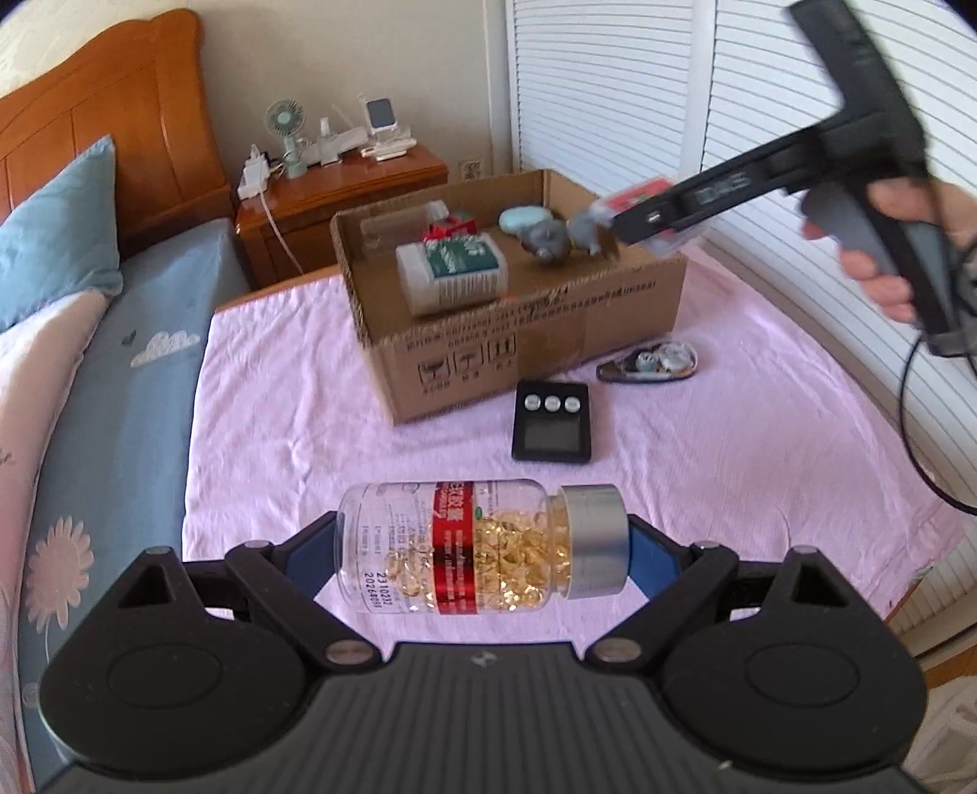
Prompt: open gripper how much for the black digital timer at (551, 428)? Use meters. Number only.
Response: 0.051

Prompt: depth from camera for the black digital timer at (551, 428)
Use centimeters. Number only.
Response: 30.0

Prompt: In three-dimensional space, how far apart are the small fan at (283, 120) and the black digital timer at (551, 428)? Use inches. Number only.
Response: 40.4

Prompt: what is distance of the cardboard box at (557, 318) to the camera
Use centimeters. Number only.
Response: 30.2

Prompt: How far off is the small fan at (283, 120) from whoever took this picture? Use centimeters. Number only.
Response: 84.3

